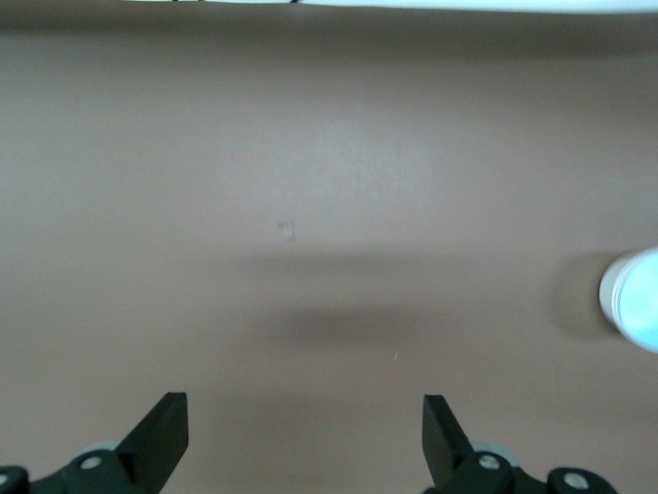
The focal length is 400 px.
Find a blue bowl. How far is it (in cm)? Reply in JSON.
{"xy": [635, 301], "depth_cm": 47.0}
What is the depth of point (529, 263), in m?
0.515
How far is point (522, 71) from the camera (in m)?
0.487
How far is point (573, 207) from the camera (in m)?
0.504
